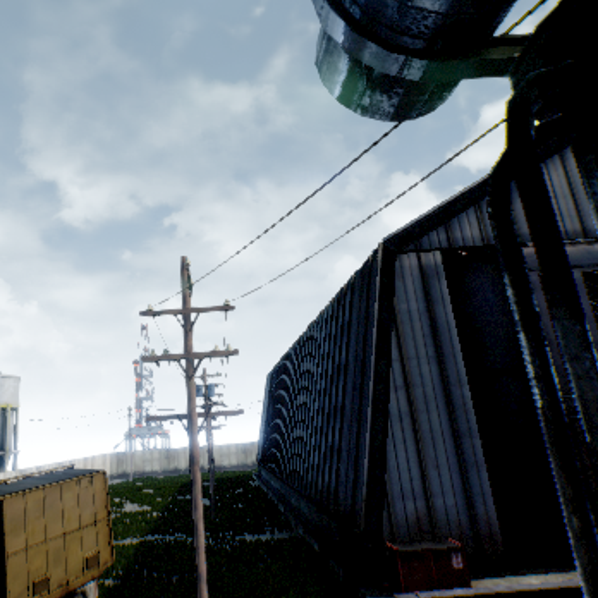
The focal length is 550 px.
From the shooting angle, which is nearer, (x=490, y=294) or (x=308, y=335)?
(x=490, y=294)

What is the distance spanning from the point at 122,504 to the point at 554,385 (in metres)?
51.3

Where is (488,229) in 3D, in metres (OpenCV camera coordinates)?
(6.97, -2.77, 21.93)

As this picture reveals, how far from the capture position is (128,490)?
194ft

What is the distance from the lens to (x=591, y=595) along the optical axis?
7.69ft

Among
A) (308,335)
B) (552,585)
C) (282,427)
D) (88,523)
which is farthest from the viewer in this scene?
(282,427)

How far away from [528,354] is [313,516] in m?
27.2

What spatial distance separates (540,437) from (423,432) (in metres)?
4.17

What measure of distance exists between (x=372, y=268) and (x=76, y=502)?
544 inches

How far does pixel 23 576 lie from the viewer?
54.2ft

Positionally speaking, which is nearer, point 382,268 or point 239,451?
point 382,268

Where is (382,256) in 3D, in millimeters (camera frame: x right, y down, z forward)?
(2883, -1644, 20631)

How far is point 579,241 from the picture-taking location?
22.1 metres

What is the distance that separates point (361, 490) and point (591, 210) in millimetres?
18129

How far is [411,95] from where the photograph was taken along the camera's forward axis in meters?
2.79

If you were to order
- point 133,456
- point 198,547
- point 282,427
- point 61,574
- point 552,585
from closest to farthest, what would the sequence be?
point 552,585 < point 198,547 < point 61,574 < point 282,427 < point 133,456

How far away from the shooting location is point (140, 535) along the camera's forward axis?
32500 millimetres

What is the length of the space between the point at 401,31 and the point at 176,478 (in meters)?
74.3

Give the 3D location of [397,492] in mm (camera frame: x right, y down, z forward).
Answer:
(3000, 6110, 19237)

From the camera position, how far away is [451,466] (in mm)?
19694

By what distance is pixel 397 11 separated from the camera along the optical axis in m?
2.27

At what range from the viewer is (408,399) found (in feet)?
65.5
